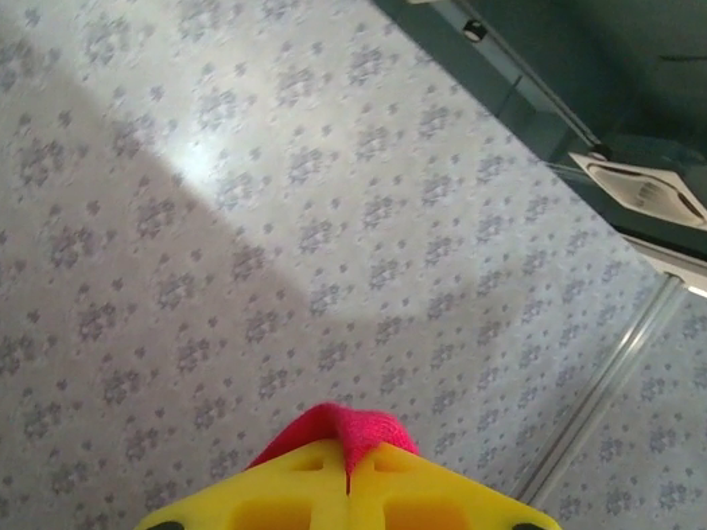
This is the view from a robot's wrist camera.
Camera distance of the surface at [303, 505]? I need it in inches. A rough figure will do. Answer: Approximately 3 in.
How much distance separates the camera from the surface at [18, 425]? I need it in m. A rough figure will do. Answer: Depth: 0.55 m.
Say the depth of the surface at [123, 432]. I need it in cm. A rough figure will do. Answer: Its depth is about 61 cm.
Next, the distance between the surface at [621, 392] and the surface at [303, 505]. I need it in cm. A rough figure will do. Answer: They're about 104 cm apart.
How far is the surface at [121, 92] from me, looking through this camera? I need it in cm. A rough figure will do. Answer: Roughly 49 cm from the viewpoint.
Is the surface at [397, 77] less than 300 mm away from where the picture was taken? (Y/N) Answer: N
